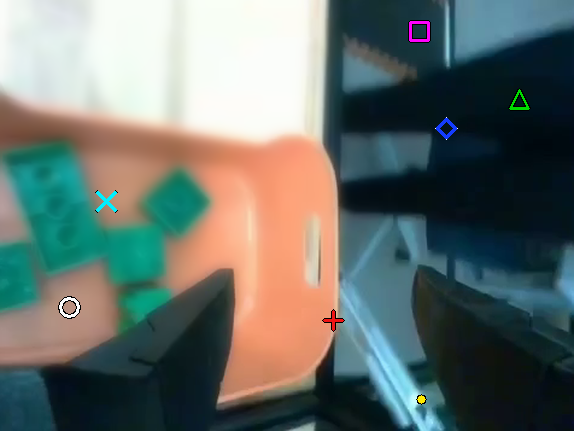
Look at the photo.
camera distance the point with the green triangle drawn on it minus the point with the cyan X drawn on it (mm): 403
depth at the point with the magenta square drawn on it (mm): 1792
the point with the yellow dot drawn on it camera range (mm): 265
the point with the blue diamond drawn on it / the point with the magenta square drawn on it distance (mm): 1260
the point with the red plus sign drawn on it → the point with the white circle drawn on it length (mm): 152
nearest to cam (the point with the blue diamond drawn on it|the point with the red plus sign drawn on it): point with the red plus sign drawn on it
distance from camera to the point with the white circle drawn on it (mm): 218
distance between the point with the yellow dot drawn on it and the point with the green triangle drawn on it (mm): 564
